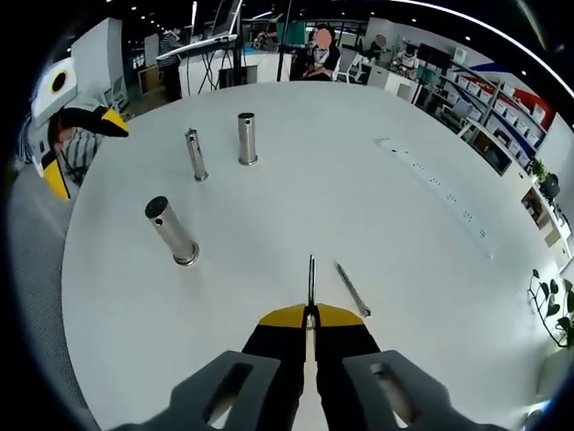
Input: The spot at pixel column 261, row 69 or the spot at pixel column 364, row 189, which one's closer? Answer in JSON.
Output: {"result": "spot at pixel column 364, row 189"}
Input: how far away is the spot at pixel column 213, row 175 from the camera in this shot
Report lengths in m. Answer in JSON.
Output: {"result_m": 0.228}
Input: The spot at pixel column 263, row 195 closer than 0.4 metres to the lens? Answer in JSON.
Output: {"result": true}
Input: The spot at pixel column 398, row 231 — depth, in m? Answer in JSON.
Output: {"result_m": 0.194}
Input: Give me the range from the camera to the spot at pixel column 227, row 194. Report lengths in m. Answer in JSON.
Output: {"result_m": 0.210}
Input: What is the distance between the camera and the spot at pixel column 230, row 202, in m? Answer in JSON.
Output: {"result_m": 0.202}
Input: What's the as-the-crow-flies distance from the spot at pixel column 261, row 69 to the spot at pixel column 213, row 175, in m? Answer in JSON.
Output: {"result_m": 1.989}
